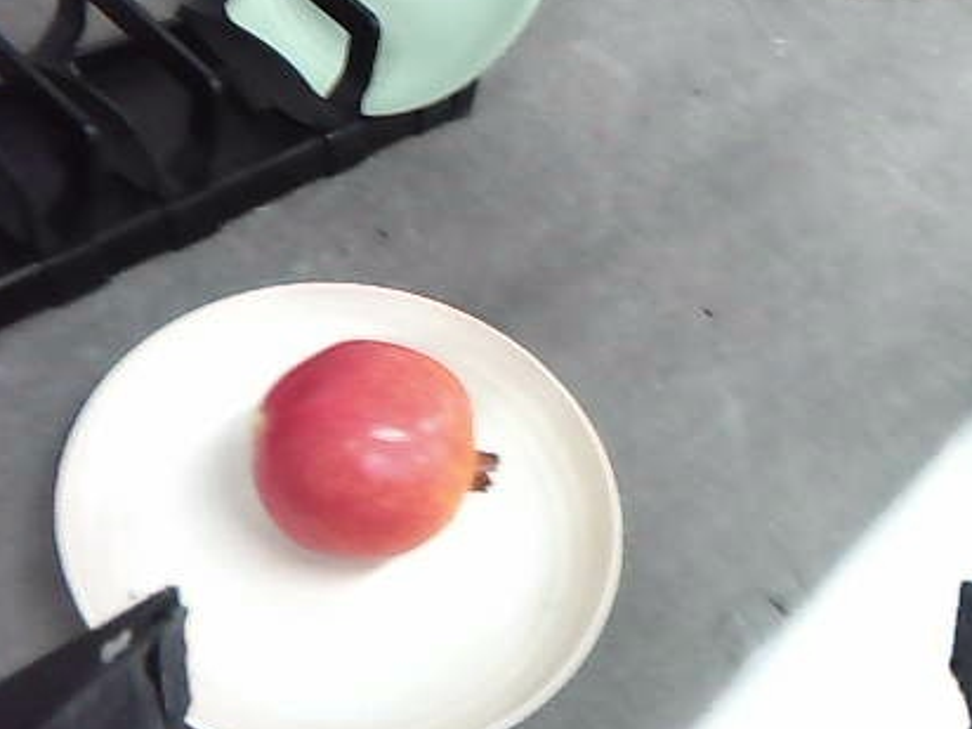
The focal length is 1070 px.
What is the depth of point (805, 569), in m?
0.47
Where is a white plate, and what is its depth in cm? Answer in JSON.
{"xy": [336, 666], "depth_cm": 37.8}
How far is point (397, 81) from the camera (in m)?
0.53
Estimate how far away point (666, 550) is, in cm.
45.3
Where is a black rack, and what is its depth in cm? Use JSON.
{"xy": [100, 159], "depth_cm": 41.4}
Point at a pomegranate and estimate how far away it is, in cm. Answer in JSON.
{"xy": [366, 461], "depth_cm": 36.2}
